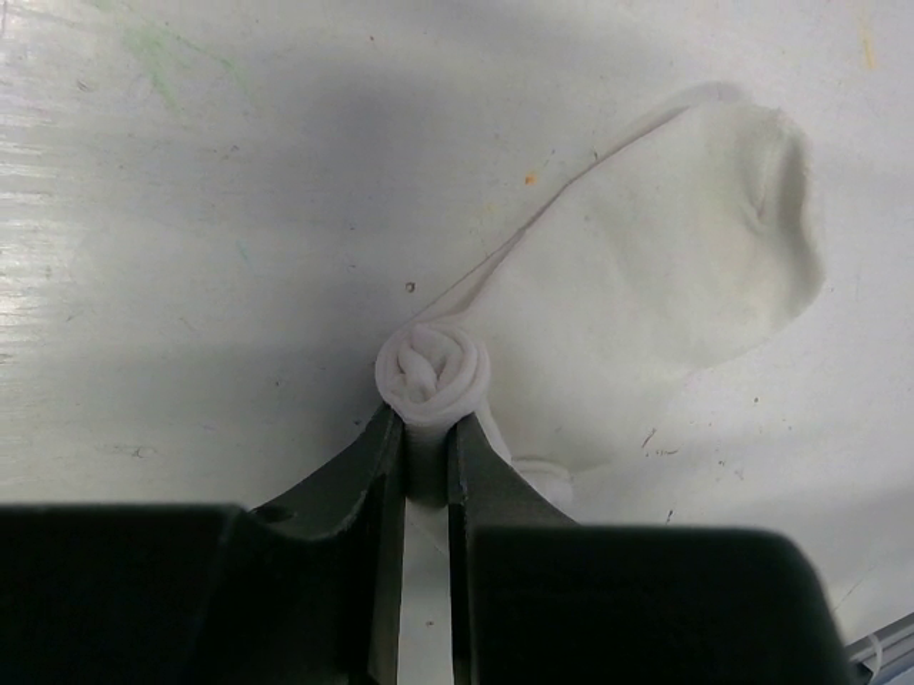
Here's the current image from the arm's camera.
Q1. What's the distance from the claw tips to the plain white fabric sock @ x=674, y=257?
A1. 0.092 m

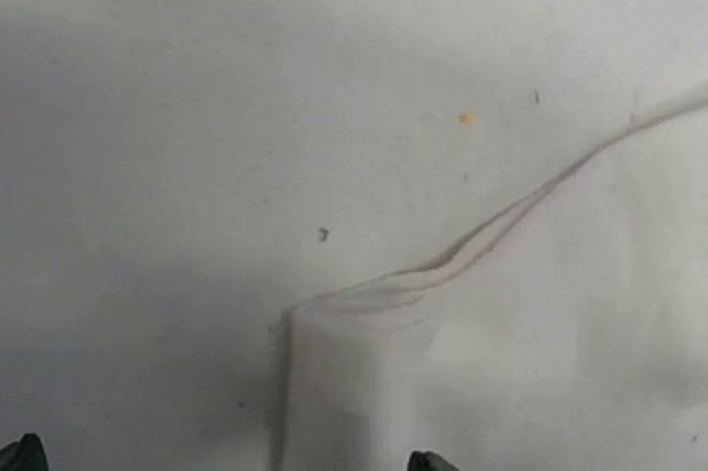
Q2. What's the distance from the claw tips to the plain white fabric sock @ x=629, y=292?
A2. 0.149 m

